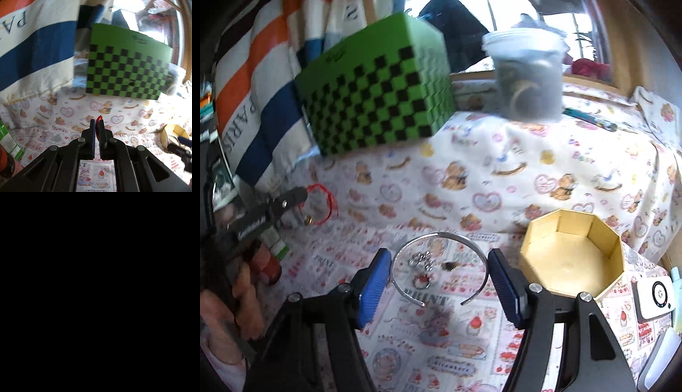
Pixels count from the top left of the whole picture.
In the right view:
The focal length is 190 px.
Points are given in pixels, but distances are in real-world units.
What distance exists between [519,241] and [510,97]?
0.574ft

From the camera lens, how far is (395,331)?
15.2cm

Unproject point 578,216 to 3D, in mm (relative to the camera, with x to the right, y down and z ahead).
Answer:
(175, 17, 184)

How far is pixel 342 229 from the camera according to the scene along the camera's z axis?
1.015 ft

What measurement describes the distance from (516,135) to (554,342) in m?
0.20

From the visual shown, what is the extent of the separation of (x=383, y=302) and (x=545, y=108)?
277 mm

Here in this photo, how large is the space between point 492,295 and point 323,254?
262 mm

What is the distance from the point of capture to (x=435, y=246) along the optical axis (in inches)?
9.57

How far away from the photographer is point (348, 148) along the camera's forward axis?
201mm

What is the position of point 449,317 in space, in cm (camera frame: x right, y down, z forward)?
(0.9, 11.3, 15.8)

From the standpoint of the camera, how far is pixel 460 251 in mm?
227

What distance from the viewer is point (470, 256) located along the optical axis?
0.22 metres

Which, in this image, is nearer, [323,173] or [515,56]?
[515,56]

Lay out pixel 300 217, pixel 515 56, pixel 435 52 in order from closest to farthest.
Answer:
pixel 515 56 → pixel 435 52 → pixel 300 217

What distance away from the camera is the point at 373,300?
0.261ft

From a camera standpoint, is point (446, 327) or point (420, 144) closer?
point (446, 327)

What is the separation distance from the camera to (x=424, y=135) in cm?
16.9
